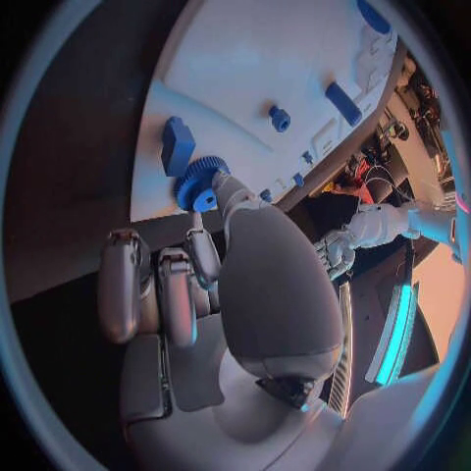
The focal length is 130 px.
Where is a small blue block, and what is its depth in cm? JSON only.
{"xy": [177, 137], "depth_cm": 5.9}
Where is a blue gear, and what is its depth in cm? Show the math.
Location: (193, 190)
Endpoints: (188, 210), (210, 156)
Size in the image = sqrt((210 - 188)^2 + (210 - 156)^2) = 58 px
True size: about 5.7 cm
Depth = focal length * true size / size in the image = 130 * 5.7 / 58 = 12.8 cm
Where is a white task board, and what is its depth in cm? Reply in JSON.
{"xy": [228, 112], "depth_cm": 7.0}
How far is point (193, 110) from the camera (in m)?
0.068
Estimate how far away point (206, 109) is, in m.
0.069
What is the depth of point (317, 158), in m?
0.246
